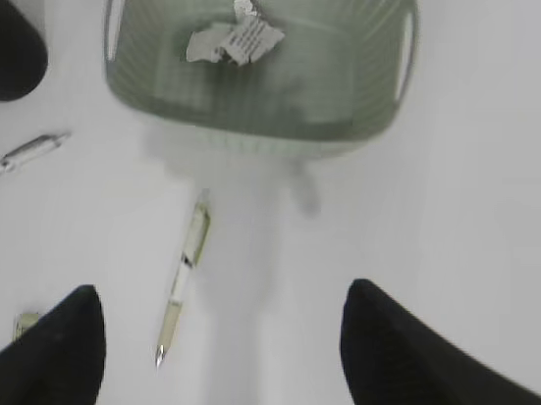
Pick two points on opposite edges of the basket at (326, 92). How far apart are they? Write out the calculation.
True size ≈ 20.4 cm
Opposite edges: (107, 77), (408, 77)
Size in the image = 408 − 107 = 301 px
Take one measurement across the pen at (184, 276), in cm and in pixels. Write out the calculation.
True size ≈ 14.1 cm
Opposite edges: (158, 367), (206, 202)
Size in the image = √((206 − 158)² + (367 − 202)²) = 172 px
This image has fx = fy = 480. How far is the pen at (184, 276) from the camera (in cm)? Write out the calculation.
Depth = focal length × true size / size in the image = 480 × 14.1 / 172 = 39.3 cm
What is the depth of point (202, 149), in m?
0.41
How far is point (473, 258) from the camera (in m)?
0.40
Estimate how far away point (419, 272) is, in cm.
39.7
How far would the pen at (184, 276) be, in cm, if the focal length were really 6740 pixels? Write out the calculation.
Depth = focal length × true size / size in the image = 6740 × 14.1 / 172 = 552.5 cm
